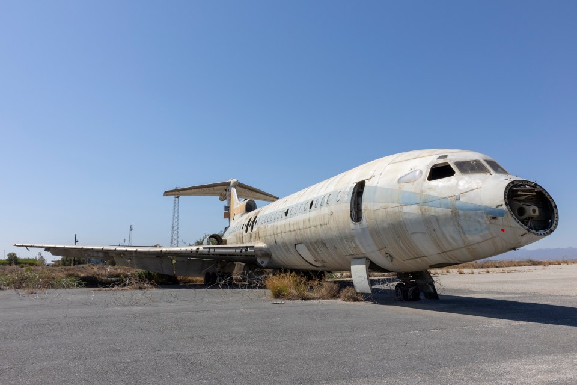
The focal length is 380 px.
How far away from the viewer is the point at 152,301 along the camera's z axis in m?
11.0

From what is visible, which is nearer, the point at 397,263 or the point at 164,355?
the point at 164,355

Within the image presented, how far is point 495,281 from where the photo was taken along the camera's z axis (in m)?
18.3

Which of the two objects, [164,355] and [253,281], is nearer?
[164,355]

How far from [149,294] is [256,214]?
6.85m

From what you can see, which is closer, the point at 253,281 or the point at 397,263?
the point at 397,263

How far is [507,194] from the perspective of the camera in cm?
716

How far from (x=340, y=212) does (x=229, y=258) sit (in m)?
8.43

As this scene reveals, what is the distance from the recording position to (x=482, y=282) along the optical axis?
18.2 m

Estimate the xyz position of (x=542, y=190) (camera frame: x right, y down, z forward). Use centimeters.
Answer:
(483, -4, 727)

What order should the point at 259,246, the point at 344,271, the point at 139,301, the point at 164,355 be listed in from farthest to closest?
the point at 259,246
the point at 344,271
the point at 139,301
the point at 164,355

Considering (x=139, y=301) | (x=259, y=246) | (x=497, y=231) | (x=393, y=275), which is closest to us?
(x=497, y=231)

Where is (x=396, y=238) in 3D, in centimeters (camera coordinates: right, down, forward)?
(258, 110, 912)

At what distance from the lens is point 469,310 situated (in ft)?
28.5

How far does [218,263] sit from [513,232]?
14.6 metres

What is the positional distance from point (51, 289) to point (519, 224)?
17.1 meters

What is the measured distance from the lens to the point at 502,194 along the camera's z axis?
7129mm

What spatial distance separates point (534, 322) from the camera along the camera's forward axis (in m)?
6.93

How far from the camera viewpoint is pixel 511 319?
731cm

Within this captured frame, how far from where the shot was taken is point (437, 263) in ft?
29.3

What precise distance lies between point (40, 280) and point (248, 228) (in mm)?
9392

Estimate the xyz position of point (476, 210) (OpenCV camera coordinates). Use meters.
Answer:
(3.66, 0.36, 7.42)

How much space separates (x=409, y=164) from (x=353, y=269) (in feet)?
10.8
